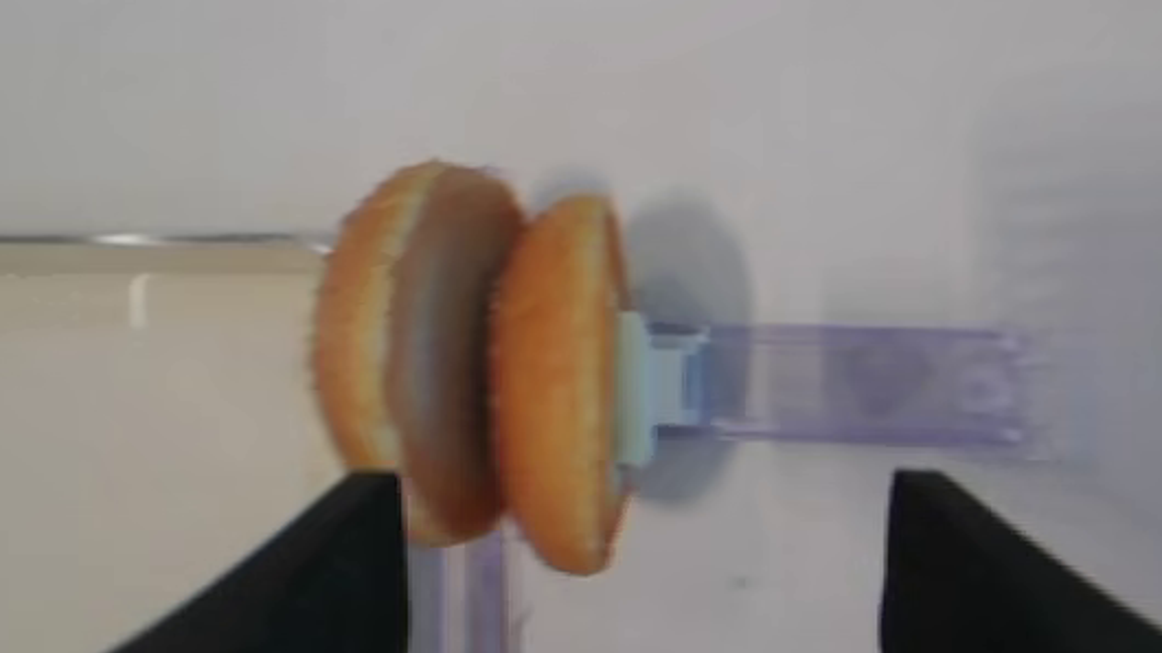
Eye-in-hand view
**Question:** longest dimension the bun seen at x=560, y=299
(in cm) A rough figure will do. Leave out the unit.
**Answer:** 8

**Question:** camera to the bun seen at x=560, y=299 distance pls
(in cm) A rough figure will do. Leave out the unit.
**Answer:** 23

